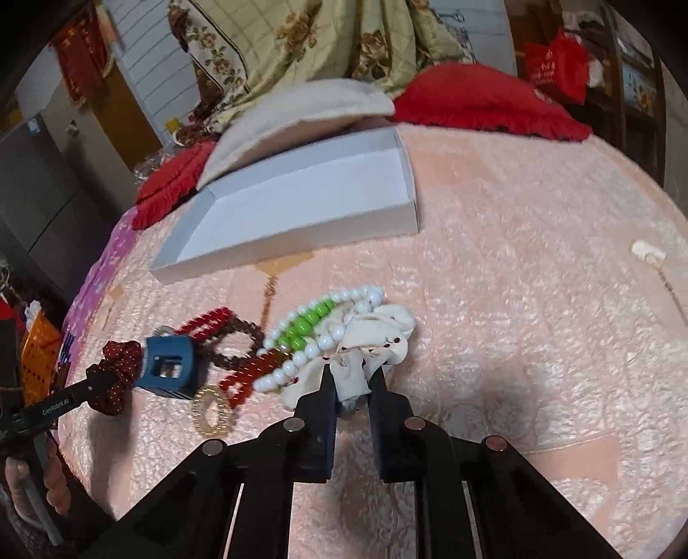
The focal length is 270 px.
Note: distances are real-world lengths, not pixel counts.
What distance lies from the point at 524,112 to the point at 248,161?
0.52 metres

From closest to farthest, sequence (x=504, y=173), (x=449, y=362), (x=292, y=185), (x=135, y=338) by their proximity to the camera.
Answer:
(x=449, y=362)
(x=504, y=173)
(x=135, y=338)
(x=292, y=185)

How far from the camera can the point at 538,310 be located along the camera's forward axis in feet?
0.47

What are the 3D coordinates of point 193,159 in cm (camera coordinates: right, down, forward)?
(-35.6, -33.9, 47.3)

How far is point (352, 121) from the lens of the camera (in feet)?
1.27

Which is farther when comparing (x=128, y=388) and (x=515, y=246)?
(x=128, y=388)

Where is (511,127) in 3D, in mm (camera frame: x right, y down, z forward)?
(261, -282, 287)

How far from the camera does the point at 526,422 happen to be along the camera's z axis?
111 mm

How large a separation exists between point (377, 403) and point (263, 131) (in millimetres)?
495

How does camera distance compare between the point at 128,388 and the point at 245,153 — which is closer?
the point at 128,388

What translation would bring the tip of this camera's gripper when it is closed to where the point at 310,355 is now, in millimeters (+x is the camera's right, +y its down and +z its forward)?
(-22, -8, 21)

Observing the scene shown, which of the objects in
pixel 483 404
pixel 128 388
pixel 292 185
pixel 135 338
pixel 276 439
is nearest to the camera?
pixel 276 439

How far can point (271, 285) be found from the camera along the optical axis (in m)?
0.23

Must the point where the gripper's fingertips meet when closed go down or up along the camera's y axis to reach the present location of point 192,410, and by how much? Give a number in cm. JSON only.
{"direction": "down", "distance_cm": 4.7}

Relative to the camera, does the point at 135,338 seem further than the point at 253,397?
Yes

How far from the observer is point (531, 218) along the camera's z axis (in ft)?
0.62

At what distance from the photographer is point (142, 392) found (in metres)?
0.20

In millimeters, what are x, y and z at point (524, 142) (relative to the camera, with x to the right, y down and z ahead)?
(267, -244, 274)

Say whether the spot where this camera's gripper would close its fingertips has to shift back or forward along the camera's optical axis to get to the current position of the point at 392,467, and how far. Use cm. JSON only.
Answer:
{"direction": "back", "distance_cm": 6.5}

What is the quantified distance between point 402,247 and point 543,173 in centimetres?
22.1

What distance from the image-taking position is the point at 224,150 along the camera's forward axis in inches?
17.04

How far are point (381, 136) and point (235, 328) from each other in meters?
0.32

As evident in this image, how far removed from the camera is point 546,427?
4.10 inches

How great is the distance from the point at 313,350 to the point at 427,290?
0.09 meters

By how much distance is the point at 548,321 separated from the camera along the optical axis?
0.451 feet

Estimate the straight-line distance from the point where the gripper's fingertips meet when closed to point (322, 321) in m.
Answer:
0.05

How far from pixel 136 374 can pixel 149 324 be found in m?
0.08
